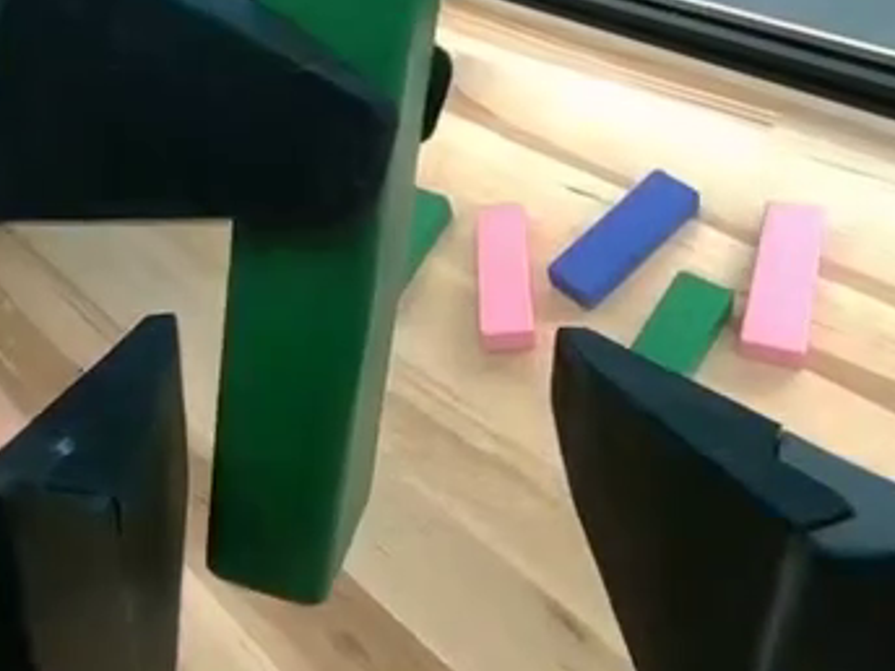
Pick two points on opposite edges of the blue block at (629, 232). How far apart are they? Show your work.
Real span ≈ 7.7 cm
Opposite edges: (565, 292), (682, 184)
Span in the image = sqrt((682 - 565)^2 + (292 - 184)^2) = 159 px
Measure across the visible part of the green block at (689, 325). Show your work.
Real span ≈ 2.5 cm
Opposite edges: (657, 307), (713, 339)
Span in the image = sqrt((713 - 657)^2 + (339 - 307)^2) = 64 px
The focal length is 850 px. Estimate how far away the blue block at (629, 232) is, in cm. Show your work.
Depth = focal length * real span / span in the image = 850 * 7.7 / 159 = 41.2 cm
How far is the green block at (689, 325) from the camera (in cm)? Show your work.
Depth = focal length * real span / span in the image = 850 * 2.5 / 64 = 33.2 cm
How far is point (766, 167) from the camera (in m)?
0.40
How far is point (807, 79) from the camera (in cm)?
42.2
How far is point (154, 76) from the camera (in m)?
0.07
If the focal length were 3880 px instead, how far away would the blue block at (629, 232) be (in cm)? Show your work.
Depth = focal length * real span / span in the image = 3880 * 7.7 / 159 = 187.9 cm
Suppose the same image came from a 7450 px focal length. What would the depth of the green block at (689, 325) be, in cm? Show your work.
Depth = focal length * real span / span in the image = 7450 * 2.5 / 64 = 291.0 cm
